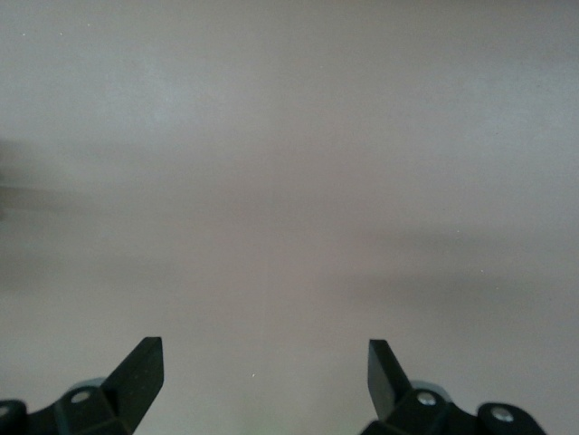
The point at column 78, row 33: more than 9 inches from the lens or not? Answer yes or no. Yes.
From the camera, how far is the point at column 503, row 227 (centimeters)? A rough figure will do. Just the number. 55
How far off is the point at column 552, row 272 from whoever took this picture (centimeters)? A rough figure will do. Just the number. 56
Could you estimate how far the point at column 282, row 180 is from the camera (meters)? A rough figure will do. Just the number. 0.55
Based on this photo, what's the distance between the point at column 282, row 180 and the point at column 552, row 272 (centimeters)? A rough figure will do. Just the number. 46
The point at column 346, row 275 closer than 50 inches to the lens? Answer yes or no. Yes.
